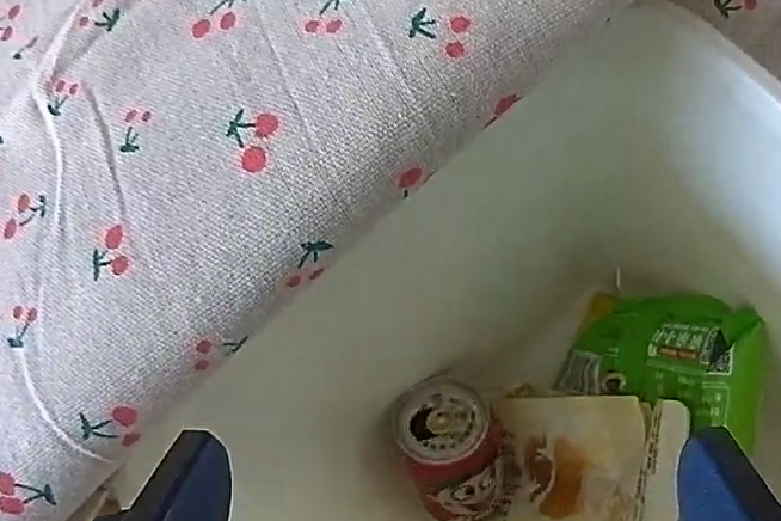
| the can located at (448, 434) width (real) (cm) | 5 |
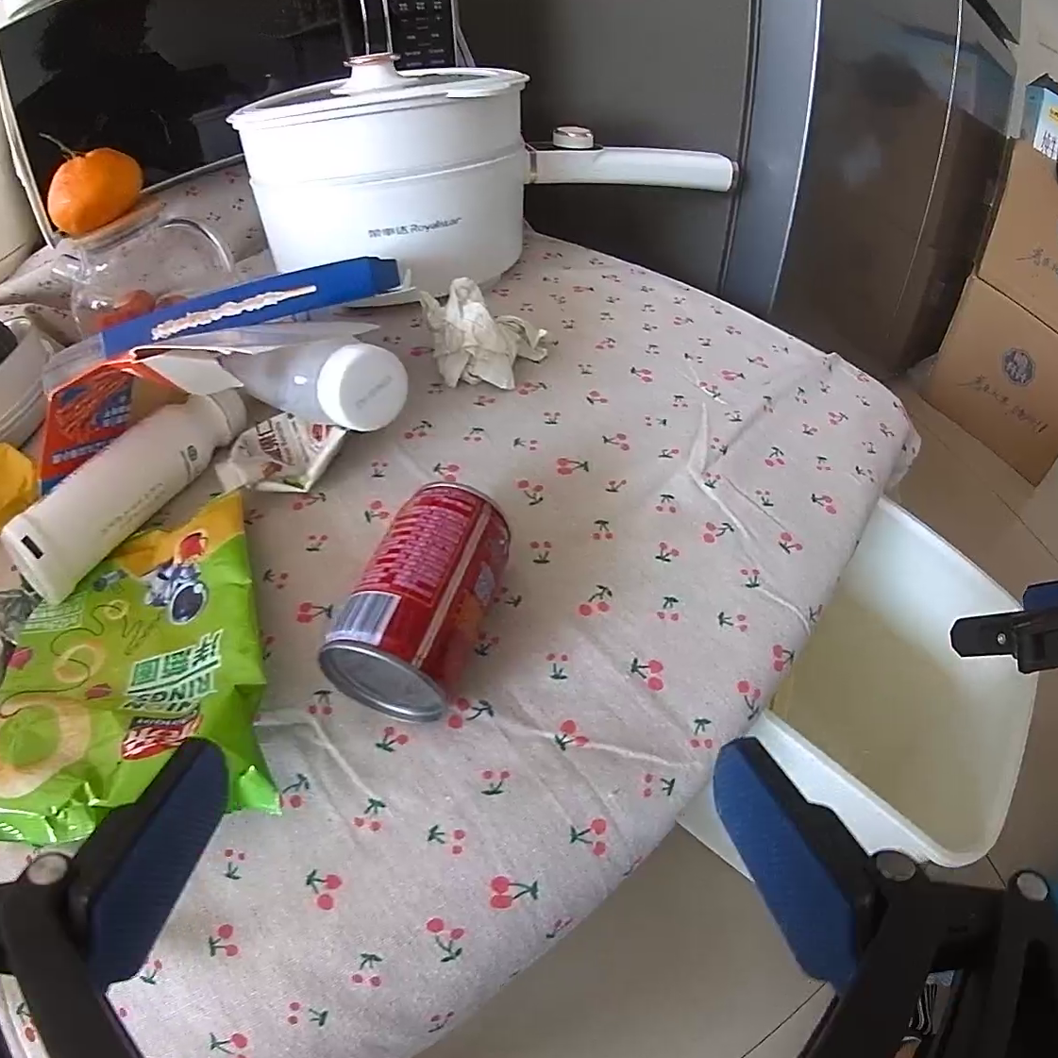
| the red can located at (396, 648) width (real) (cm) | 5 |
